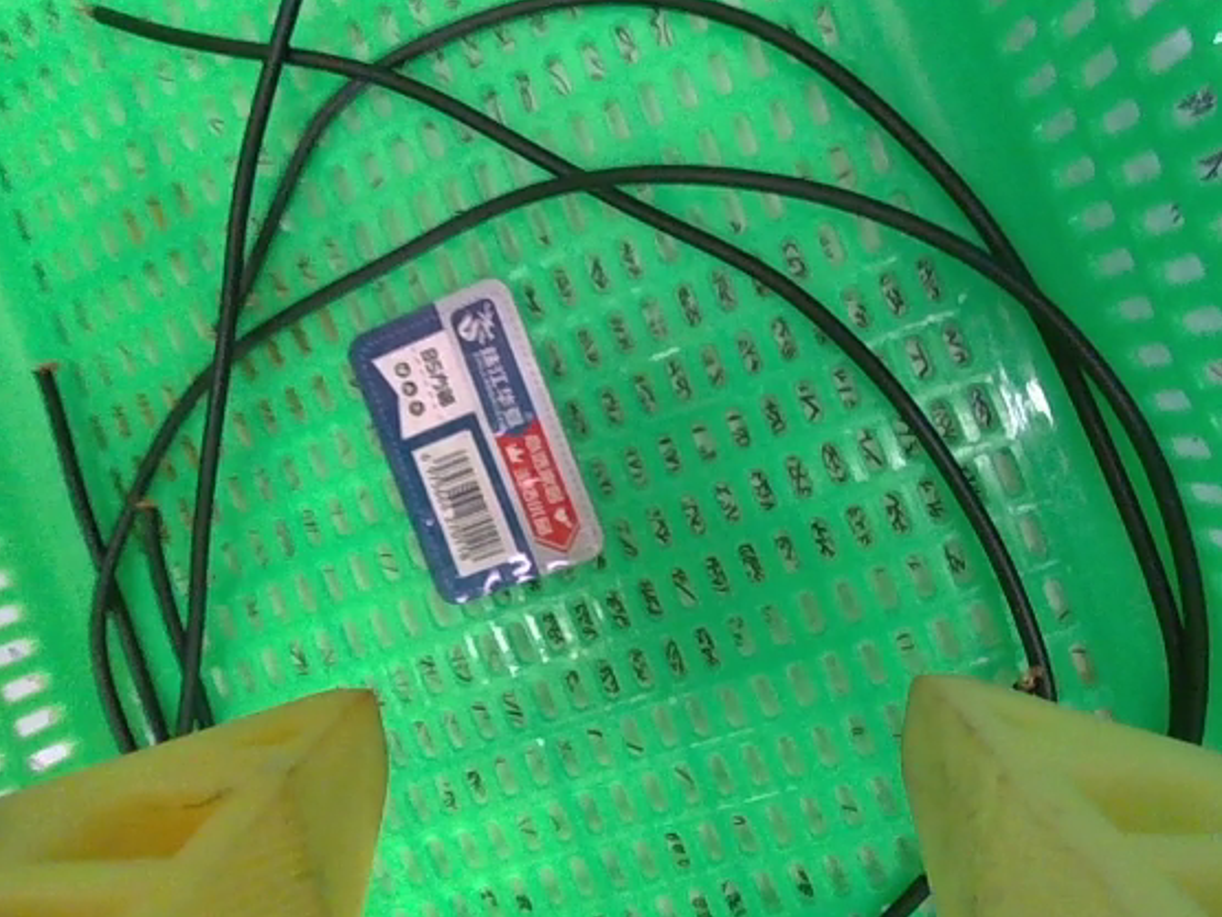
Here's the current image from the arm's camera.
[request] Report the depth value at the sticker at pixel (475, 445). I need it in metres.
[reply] Around 0.160 metres.
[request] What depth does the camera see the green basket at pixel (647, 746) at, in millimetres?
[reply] I'd estimate 160 millimetres.
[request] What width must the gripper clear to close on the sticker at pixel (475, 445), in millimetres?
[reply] About 34 millimetres across.
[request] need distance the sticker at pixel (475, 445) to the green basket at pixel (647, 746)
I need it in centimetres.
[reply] Estimated: 6.5 centimetres.
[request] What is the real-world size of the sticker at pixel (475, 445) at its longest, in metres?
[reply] I'd say 0.054 metres.
